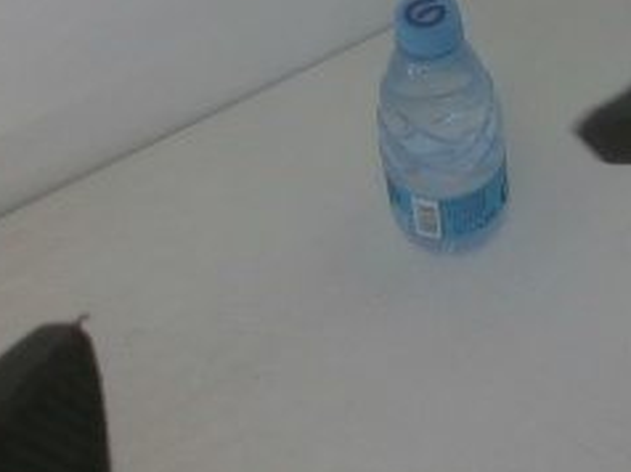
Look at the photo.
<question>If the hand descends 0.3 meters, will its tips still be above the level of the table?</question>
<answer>yes</answer>
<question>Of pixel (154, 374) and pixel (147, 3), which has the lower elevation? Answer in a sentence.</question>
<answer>It's pixel (154, 374).</answer>
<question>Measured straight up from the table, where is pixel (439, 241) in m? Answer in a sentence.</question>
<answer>Its height is 0.020 meters.</answer>
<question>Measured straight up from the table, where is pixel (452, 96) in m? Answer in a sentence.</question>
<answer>Its height is 0.123 meters.</answer>
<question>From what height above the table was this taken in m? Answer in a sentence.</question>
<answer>It's 0.557 meters up.</answer>
